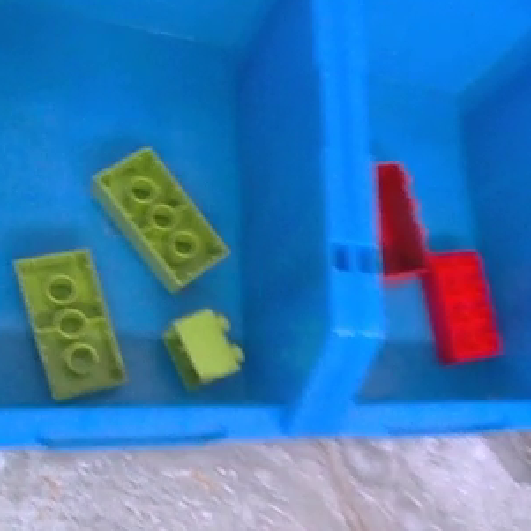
Operator: Scanning this photo from top to bottom, which of the small green brick near 145,200 or the lime green brick near 78,348 do you reach last?
Robot: The lime green brick.
Operator: If you crop this photo from the top edge downward, is the lime green brick near 78,348 the last of the two to be cut away, compared with the small green brick near 145,200?
Robot: Yes.
Operator: Which side edge of the frame is the small green brick near 145,200 farthest from: right or left?
Robot: Right.
